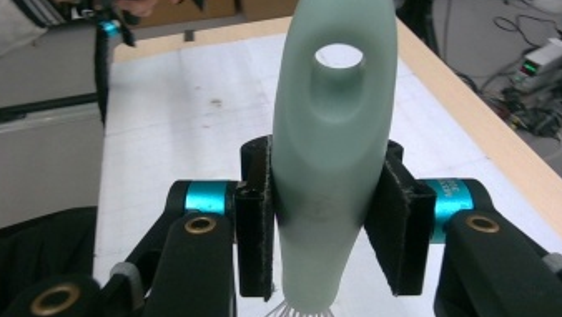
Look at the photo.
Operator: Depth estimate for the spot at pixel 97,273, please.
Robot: 15.2 inches
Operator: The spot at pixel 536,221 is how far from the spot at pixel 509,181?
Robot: 2.4 inches
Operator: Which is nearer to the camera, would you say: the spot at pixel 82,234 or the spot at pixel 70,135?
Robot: The spot at pixel 82,234
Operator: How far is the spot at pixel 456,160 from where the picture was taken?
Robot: 18.9 inches
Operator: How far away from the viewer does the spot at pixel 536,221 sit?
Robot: 16.3 inches
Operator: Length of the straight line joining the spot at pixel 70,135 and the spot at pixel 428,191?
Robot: 65.3 inches
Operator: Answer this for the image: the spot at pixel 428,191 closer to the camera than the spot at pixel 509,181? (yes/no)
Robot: Yes
